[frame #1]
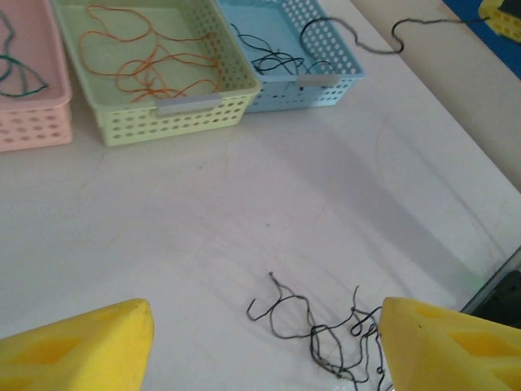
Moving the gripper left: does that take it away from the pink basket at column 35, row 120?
No

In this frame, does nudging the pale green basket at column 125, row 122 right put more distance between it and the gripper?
No

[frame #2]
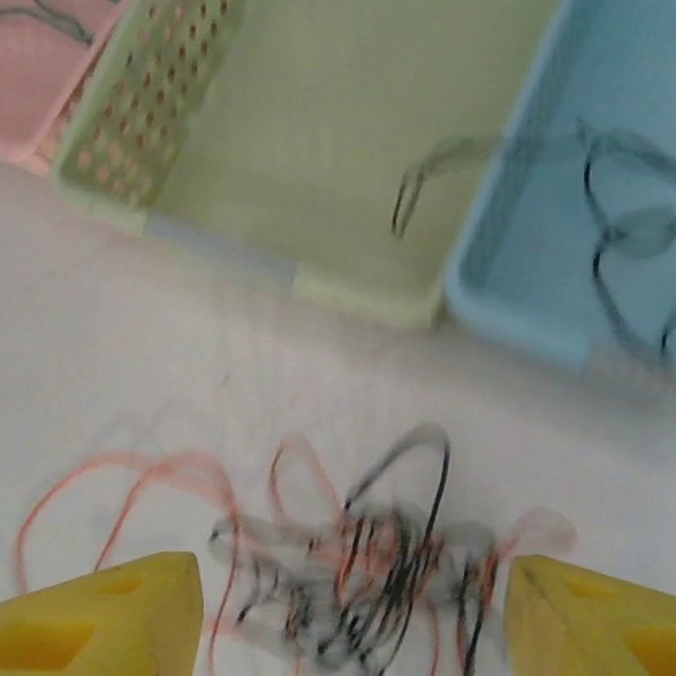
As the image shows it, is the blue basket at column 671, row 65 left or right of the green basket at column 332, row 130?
Right

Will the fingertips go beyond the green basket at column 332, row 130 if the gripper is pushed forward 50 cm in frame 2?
Yes

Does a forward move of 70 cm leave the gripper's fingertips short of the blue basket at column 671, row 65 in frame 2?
No

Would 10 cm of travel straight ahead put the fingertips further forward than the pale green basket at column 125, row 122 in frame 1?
No

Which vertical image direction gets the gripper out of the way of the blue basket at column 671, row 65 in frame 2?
Down

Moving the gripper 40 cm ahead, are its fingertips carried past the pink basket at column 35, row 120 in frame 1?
Yes

